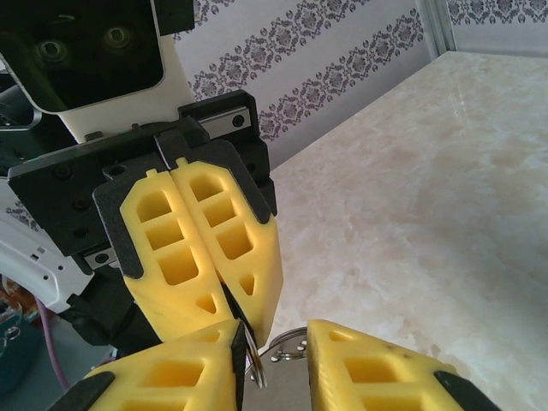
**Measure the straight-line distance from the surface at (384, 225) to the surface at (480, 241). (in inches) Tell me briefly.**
Looks like 4.6 in.

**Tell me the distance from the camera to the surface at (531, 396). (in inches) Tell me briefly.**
9.7 in from the camera.

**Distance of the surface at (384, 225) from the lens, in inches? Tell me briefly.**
About 17.5 in.

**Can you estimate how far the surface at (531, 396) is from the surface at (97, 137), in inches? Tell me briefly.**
It comes to 13.0 in.

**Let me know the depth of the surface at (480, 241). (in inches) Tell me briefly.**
Somewhere near 14.0 in.

